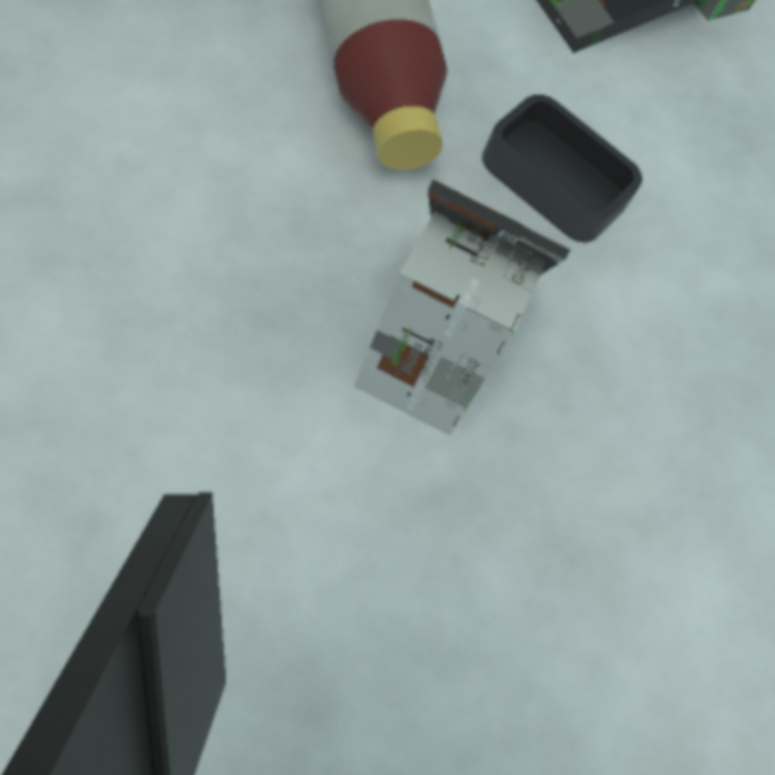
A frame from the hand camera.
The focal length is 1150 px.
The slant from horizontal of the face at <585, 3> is 13°.
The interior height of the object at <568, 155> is 0.015 m.
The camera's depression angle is 61°.
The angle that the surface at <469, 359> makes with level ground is 90°.
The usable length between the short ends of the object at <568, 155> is 0.062 m.
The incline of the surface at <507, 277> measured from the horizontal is 0°.
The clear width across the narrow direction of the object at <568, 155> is 0.038 m.
